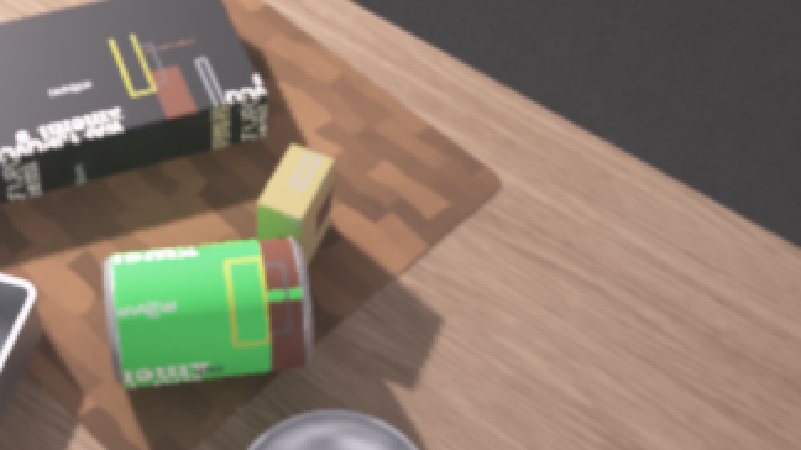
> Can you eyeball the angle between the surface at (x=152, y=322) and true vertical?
53 degrees
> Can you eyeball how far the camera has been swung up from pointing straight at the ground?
37 degrees
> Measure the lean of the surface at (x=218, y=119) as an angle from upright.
1 degree
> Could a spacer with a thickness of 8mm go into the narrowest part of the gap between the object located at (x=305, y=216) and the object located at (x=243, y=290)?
No
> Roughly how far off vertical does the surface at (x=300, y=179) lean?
90 degrees
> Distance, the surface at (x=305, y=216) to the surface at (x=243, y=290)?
69mm
